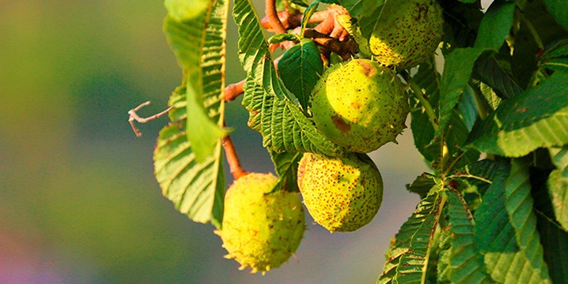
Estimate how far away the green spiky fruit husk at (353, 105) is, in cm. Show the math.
Edge pixels: (310, 105), (409, 105)
Actual size ≈ 4.7 cm
Apparent size = 409 - 310 = 99 px
Focal length ≈ 3160 px
Depth = focal length · actual size / apparent size = 3160 · 4.7 / 99 = 150.0 cm
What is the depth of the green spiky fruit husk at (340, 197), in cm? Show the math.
Edge pixels: (297, 186), (383, 186)
Actual size ≈ 4.2 cm
Apparent size = 383 - 297 = 86 px
Depth = focal length · actual size / apparent size = 3160 · 4.2 / 86 = 154.3 cm
